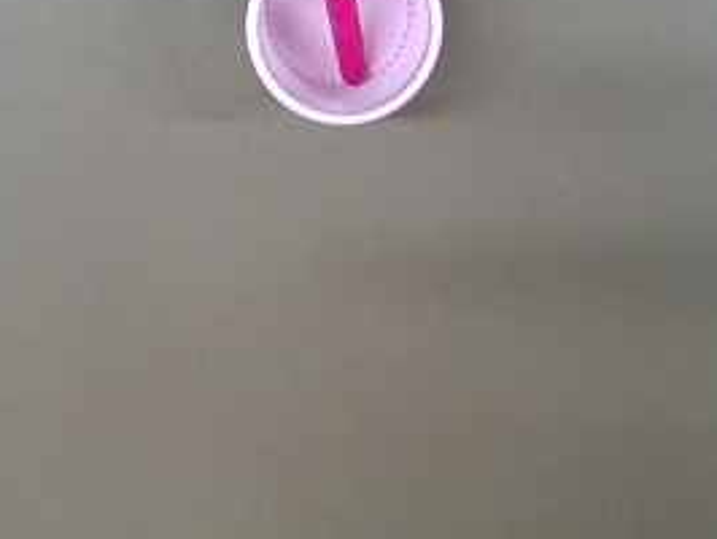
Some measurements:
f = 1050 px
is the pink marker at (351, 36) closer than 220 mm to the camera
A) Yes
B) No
B
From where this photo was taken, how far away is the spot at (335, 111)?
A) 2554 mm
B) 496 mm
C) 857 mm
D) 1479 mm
B
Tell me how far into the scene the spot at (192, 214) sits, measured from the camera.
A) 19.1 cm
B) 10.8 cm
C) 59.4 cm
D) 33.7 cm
C
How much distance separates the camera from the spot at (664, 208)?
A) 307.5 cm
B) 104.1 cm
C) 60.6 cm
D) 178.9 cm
C
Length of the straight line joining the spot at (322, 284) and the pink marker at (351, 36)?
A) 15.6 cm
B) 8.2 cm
A
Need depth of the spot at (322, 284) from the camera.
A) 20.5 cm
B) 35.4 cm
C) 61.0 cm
C
